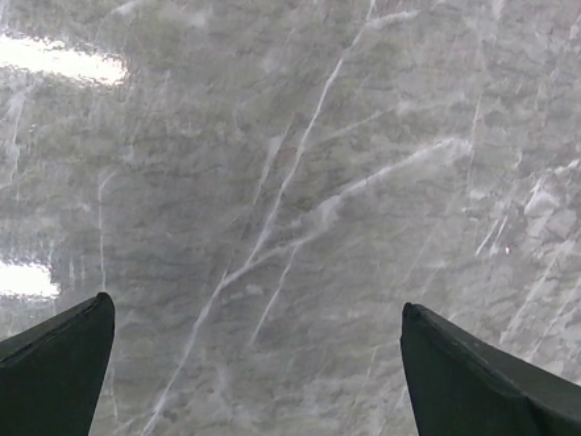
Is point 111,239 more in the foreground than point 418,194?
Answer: Yes
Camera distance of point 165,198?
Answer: 24.2 cm
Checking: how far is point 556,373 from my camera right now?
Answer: 34.4 cm
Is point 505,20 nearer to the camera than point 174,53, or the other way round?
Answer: Point 174,53
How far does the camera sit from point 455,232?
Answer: 29.7 cm
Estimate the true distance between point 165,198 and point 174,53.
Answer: 6.5 cm
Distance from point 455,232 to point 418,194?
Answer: 3.5 cm
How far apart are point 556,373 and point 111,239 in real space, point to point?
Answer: 29.9 cm
